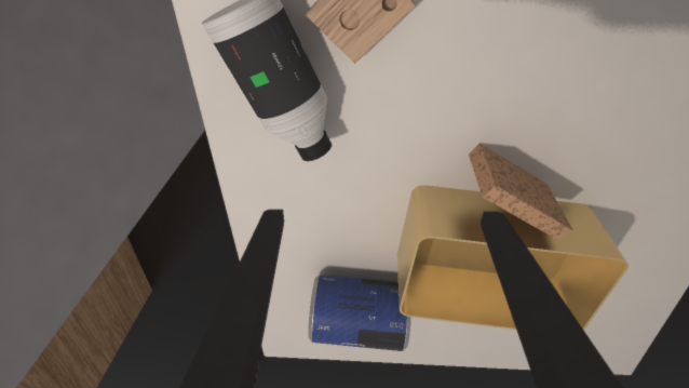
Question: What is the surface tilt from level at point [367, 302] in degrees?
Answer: 72

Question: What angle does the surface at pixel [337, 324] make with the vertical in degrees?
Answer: 60

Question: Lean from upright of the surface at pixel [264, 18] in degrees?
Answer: 44

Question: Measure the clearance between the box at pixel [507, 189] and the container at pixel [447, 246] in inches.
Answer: 0.2

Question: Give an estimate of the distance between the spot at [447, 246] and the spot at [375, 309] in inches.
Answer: 4.1

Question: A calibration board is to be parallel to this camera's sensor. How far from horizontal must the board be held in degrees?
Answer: 39

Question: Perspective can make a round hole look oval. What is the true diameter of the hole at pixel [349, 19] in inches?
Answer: 0.6

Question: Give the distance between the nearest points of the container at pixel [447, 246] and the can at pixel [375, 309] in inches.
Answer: 0.5

